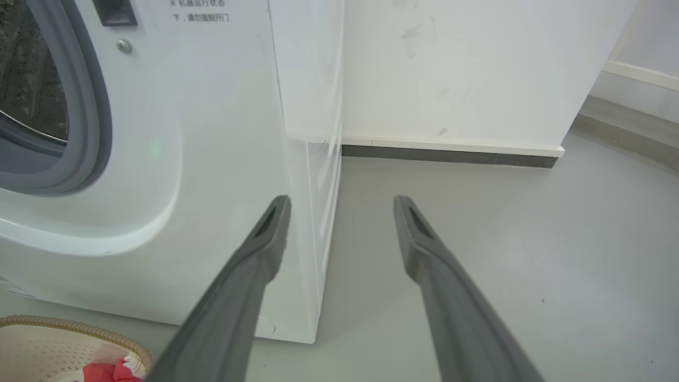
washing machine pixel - (212, 132)
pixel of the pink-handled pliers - no pink-handled pliers visible
